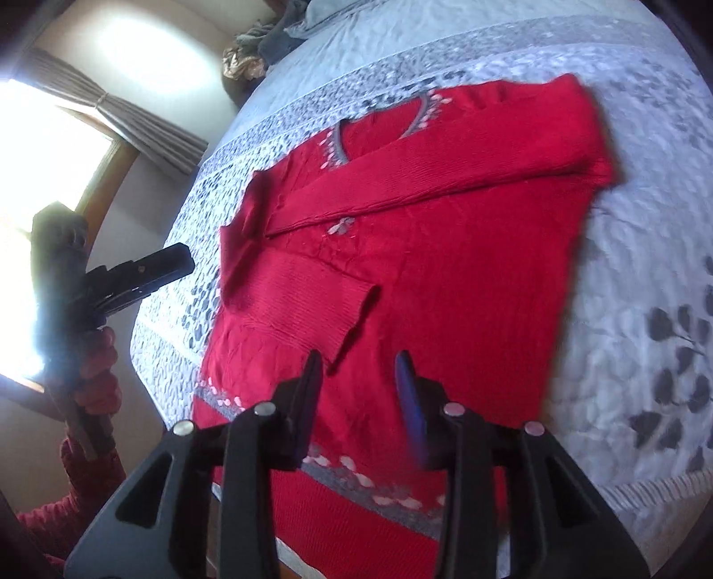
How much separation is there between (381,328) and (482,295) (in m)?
0.078

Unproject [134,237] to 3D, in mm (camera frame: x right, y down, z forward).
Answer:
(-1134, -286, 1031)

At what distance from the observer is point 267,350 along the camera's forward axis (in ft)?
0.883

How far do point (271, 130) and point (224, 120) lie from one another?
1213 millimetres

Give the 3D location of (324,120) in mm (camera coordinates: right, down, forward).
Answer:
(-61, -318, 431)

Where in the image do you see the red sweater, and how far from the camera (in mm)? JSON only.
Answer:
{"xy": [423, 250], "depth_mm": 207}

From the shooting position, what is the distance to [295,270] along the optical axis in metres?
0.290

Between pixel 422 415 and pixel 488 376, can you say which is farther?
pixel 488 376

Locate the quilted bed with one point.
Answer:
(647, 222)

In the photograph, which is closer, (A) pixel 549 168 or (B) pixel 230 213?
(A) pixel 549 168

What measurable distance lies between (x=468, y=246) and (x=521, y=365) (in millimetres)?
92

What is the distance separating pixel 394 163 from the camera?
0.264 m

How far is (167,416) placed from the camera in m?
0.371

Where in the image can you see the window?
(52, 146)

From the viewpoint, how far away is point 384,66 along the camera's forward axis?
1.293ft

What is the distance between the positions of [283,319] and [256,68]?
173.1cm

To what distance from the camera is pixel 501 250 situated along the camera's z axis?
167 millimetres

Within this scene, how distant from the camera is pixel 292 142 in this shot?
1.531ft

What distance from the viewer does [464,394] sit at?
0.149m

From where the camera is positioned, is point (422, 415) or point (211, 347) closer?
point (422, 415)
